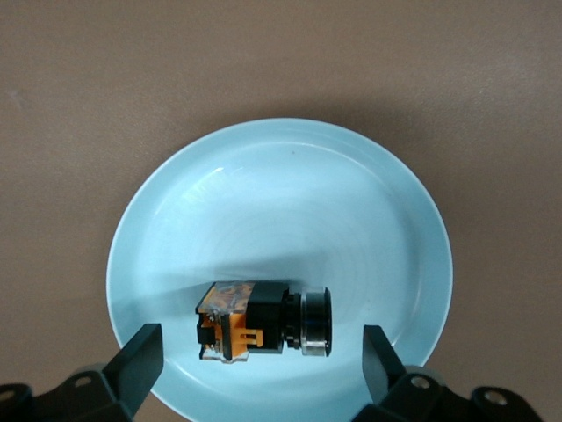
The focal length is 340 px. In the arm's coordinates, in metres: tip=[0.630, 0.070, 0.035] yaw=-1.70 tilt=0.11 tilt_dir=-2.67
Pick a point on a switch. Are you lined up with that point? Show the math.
Switch: at (262, 318)
Spot straight below the gripper: (262, 343)
Error right in the image ≈ 0.000 m
Error up in the image ≈ 0.012 m
Image right, in the arm's axes = (cos(yaw), sin(yaw)) = (cos(-1.70), sin(-1.70)) = (-0.129, -0.992)
Image up, in the arm's axes = (-sin(yaw), cos(yaw)) = (0.992, -0.129)
Move = error right × image right + error up × image up = 0.000 × (-0.129, -0.992) + 0.012 × (0.992, -0.129) = (0.012, -0.002) m
Goal = tip + move = (0.630, 0.070) + (0.012, -0.002) = (0.642, 0.068) m
Distance to move = √(0.012² + (-0.002)²) = 0.012 m
Lined up (within 0.02 m)? 0.012 < 0.02, so yes
